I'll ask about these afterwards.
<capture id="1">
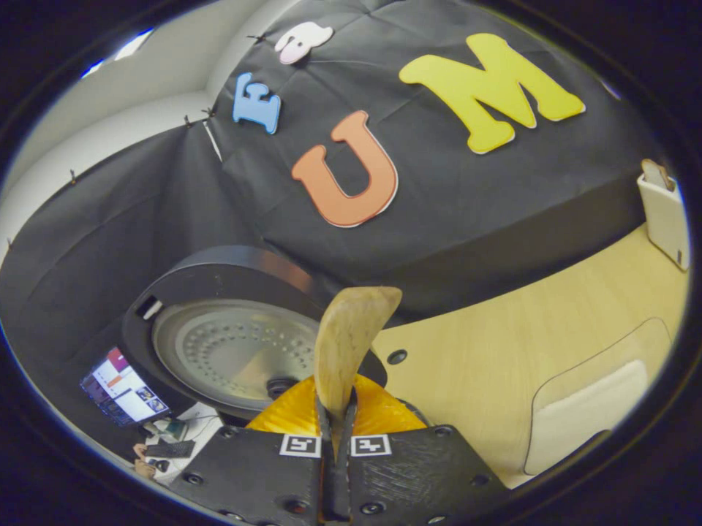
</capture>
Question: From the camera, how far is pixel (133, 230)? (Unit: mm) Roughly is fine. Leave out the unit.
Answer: 566

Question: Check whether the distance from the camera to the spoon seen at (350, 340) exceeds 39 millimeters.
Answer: yes

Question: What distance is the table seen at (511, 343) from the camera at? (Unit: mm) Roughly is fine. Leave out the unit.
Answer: 358

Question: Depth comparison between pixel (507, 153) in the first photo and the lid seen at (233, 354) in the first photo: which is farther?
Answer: pixel (507, 153) in the first photo

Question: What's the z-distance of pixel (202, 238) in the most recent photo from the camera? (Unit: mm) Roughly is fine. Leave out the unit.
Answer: 756

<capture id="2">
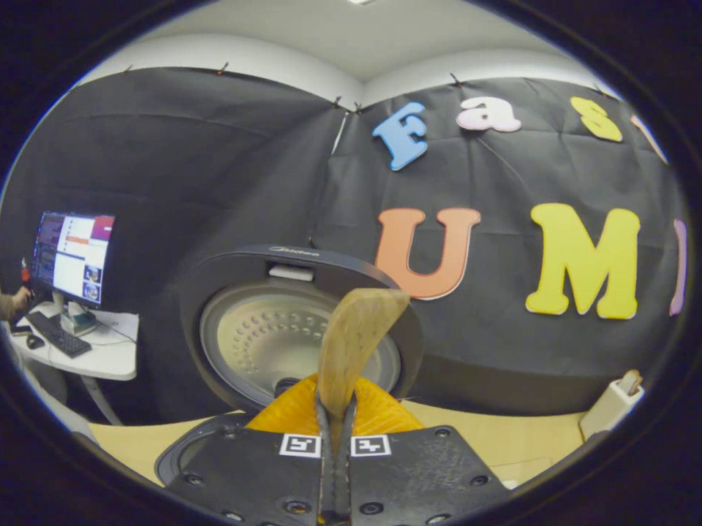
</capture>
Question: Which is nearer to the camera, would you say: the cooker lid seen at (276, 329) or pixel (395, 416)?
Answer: pixel (395, 416)

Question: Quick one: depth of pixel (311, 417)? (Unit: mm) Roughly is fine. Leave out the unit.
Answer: 83

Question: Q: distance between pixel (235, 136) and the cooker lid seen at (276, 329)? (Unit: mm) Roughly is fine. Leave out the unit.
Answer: 974

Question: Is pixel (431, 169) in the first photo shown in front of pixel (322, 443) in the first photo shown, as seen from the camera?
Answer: no

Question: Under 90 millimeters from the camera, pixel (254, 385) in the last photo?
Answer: no

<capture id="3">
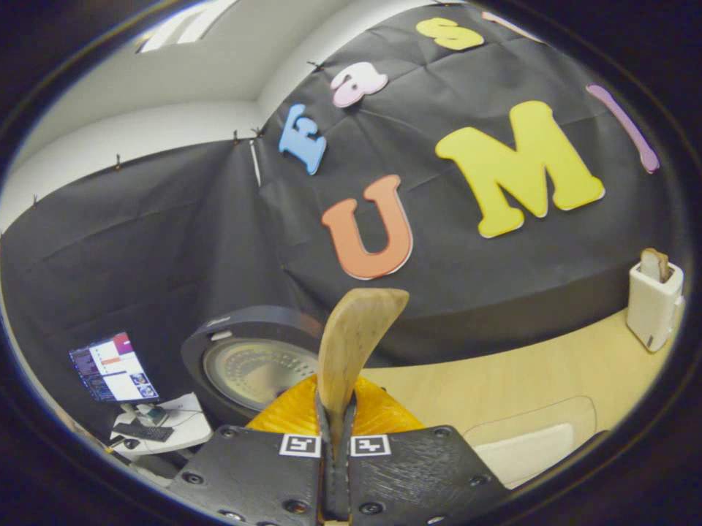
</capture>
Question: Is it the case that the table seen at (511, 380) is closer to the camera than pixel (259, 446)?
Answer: no

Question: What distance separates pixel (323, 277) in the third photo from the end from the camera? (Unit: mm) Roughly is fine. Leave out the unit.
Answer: 868

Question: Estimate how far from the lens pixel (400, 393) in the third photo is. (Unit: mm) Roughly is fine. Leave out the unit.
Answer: 548

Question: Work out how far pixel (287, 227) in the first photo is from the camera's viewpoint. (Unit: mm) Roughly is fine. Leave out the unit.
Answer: 837

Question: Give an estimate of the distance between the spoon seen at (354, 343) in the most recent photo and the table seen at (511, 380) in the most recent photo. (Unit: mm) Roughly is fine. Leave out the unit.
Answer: 550

